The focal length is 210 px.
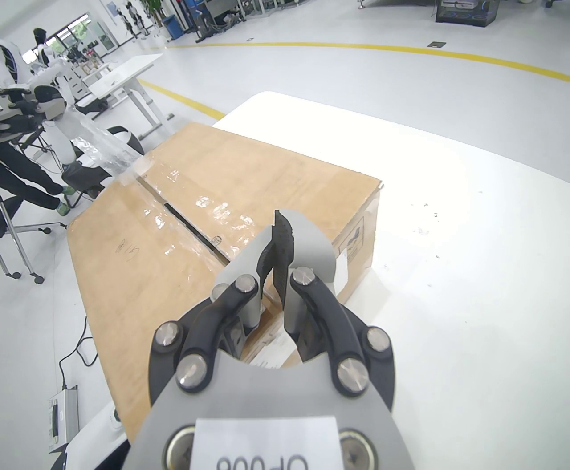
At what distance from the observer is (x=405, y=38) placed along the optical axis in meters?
1.816

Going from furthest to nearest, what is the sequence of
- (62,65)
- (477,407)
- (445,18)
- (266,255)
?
(445,18) > (62,65) > (477,407) > (266,255)

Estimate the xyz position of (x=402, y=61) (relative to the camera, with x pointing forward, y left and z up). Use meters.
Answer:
(1.624, -1.014, 1.341)

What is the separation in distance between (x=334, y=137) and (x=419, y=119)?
1161 mm

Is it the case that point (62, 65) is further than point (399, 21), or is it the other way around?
point (399, 21)

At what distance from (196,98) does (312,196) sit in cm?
295.1

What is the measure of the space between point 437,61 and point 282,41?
203.3cm

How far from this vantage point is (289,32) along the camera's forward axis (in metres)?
2.813

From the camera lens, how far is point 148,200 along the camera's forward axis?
245 mm

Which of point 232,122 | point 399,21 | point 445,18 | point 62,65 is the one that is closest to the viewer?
point 232,122

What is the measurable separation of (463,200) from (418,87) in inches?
63.02

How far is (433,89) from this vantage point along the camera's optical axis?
1336 millimetres

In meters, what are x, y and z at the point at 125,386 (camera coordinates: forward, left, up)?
(0.138, 0.104, -0.110)

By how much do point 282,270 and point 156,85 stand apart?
4488mm

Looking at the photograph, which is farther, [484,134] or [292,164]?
[484,134]

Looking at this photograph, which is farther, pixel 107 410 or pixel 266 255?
pixel 107 410

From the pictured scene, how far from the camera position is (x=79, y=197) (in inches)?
77.40

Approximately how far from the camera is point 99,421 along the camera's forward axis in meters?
0.517

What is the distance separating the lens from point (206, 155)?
0.260 meters

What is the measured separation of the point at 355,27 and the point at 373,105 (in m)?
1.679

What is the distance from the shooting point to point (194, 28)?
468.9cm

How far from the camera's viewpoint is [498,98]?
1.125m

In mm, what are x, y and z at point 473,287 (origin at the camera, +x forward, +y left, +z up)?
(236, -231, -72)
